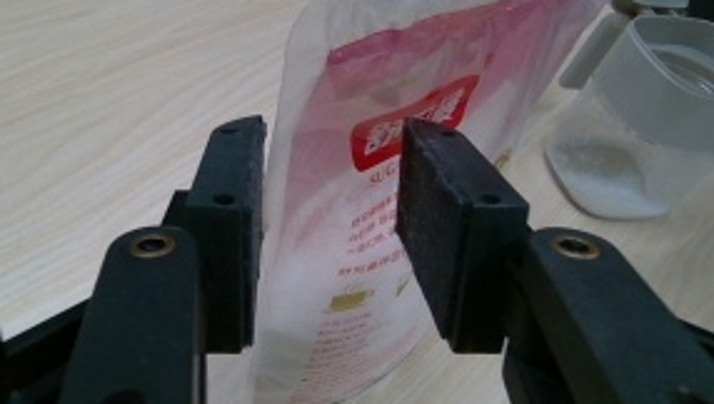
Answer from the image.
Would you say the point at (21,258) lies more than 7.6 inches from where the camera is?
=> Yes
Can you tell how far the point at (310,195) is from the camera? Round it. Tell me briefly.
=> Around 5 inches.
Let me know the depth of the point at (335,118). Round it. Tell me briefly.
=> 4 inches.
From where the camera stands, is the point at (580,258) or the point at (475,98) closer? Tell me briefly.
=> The closer one is the point at (580,258).
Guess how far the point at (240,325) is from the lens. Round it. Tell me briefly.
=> Estimated at 3 inches.
